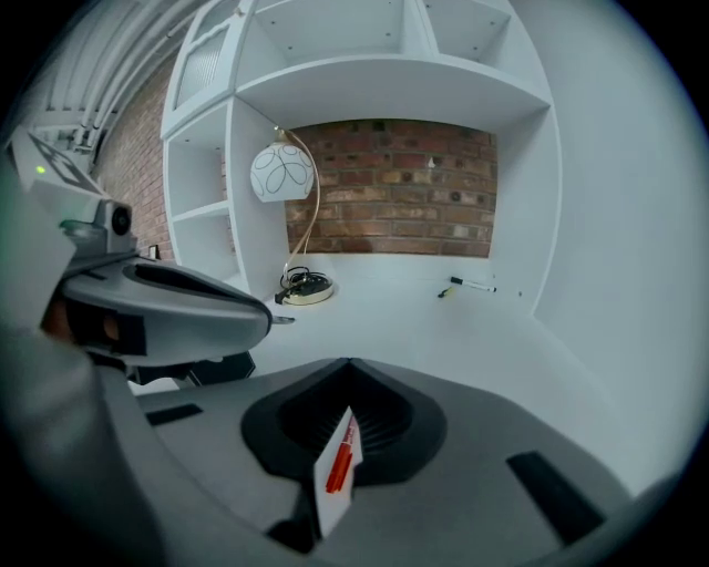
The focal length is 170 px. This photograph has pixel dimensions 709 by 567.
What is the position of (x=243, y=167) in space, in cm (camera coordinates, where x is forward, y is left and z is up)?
(29.3, 24.4, 24.3)

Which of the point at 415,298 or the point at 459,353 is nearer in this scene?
the point at 459,353

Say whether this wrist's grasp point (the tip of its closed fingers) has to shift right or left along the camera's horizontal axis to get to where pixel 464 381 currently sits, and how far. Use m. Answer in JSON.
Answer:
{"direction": "right", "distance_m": 0.161}

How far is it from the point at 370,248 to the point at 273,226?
0.331 meters

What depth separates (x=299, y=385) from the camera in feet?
0.214

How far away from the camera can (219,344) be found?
6.5 centimetres

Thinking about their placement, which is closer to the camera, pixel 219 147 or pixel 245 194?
pixel 245 194

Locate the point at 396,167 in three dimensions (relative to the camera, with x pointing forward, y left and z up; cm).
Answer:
(48.1, -14.0, 35.8)

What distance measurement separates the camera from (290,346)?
0.863ft

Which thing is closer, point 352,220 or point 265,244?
point 265,244

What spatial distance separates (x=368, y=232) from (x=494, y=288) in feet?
1.484

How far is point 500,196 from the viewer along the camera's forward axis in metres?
0.390

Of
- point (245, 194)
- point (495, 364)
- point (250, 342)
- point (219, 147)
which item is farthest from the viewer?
point (219, 147)

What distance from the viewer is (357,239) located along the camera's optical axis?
588 millimetres

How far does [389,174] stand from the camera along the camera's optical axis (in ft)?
1.617

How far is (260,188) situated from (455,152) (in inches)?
23.42

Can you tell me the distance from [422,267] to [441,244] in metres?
0.133

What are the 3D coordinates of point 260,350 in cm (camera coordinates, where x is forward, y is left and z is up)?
(24.8, 15.5, -12.3)

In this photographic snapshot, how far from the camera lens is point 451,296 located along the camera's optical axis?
0.414m

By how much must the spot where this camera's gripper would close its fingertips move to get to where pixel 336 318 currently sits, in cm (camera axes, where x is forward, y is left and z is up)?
(23.3, 2.8, -3.2)

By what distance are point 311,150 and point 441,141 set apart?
438 millimetres

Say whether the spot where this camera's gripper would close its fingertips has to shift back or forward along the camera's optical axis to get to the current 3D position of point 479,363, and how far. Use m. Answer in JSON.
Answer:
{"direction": "forward", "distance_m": 0.100}

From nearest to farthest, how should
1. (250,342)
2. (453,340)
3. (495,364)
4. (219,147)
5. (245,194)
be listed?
1. (250,342)
2. (495,364)
3. (453,340)
4. (245,194)
5. (219,147)

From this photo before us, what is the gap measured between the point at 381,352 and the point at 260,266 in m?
0.351

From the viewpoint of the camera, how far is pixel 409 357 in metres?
0.237

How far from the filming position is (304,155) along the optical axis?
0.280m

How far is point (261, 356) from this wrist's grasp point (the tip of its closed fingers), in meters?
0.206
